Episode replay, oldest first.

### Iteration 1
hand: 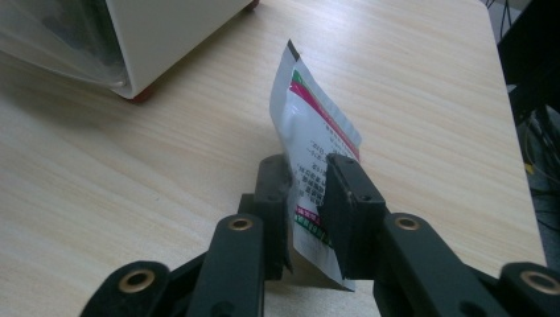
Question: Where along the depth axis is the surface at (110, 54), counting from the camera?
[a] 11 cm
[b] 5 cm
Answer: a


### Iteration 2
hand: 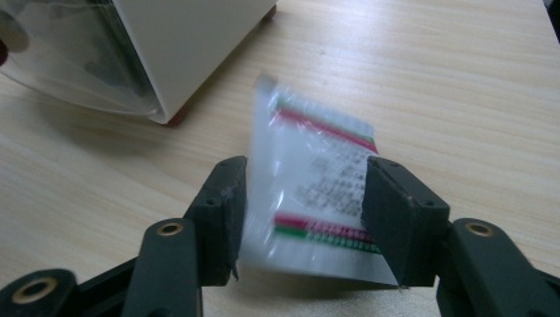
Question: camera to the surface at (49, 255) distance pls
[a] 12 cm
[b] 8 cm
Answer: a

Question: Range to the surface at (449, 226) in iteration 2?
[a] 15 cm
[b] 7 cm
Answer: b


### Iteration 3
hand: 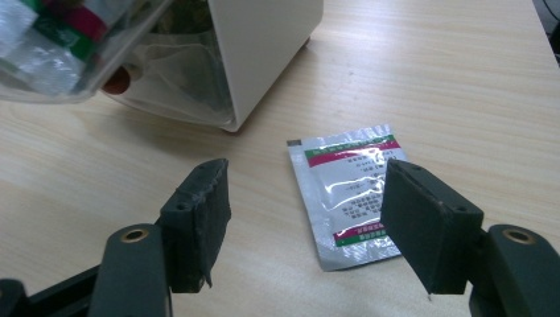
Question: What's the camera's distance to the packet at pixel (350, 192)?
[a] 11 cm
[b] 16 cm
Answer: b


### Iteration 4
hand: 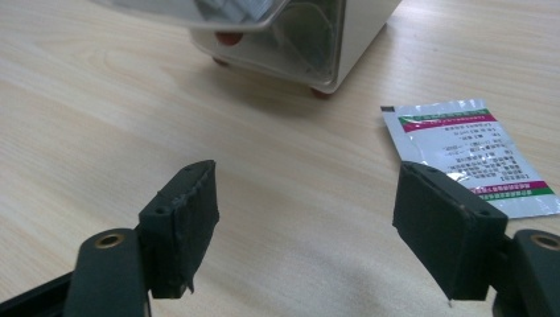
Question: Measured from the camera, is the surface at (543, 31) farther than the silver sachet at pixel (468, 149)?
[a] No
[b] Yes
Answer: b

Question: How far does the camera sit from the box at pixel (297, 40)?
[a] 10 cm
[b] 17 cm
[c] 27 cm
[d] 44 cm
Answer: b

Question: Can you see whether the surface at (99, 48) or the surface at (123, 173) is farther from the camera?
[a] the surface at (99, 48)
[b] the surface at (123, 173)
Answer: a

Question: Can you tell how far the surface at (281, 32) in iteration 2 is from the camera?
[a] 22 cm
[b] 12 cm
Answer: a

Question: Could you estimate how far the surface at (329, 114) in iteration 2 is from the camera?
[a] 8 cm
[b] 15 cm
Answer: b

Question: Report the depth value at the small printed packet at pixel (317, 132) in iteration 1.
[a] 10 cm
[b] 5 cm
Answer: a

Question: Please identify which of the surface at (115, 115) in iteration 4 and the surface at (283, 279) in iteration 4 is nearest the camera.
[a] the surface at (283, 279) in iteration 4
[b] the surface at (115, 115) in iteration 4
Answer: a

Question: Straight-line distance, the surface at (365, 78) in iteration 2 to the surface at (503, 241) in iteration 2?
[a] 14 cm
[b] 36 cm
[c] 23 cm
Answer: a

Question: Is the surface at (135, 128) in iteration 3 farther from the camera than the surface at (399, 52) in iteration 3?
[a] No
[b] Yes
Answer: a

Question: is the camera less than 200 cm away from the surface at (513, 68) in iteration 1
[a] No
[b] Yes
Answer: b

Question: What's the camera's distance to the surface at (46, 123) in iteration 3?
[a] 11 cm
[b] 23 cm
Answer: b

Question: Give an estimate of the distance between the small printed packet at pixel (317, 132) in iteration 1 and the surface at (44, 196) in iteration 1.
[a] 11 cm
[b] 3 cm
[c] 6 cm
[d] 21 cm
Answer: a

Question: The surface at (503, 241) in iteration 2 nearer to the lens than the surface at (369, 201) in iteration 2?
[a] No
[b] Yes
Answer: b

